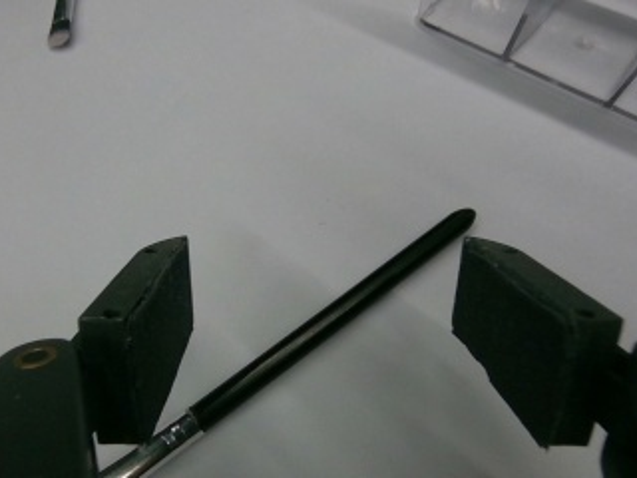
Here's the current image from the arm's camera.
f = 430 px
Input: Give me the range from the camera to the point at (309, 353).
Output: 4.7 inches
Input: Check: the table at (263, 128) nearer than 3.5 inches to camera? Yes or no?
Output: no
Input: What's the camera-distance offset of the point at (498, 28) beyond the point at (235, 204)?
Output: 1.4 inches
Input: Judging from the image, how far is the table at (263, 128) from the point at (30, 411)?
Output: 5.0 inches
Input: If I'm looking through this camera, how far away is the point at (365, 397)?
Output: 4.5 inches
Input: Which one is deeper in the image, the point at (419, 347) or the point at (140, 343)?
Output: the point at (419, 347)
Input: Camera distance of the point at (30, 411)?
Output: 1.9 inches
